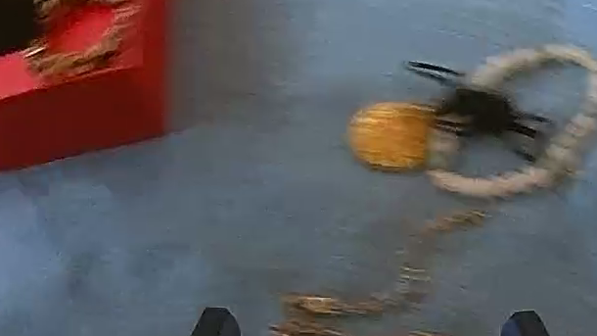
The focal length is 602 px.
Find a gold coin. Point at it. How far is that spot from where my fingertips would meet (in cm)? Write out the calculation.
Where the fingertips would meet: pixel (372, 332), depth ≈ 12.9 cm
Gold coin: pixel (387, 136), depth ≈ 18.9 cm
Ahead = object depth − fingertip depth = 18.9 − 12.9 = 6.0 cm
Right of the fingertips ≈ 0.5 cm
Down from the fingertips ≈ -4.6 cm
Total distance = √(ahead² + right² + down²) = √(6.0² + 0.5² + (-4.6)²) = 7.6 cm
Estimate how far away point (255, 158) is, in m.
0.192
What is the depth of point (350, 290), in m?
0.164
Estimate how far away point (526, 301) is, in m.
0.158
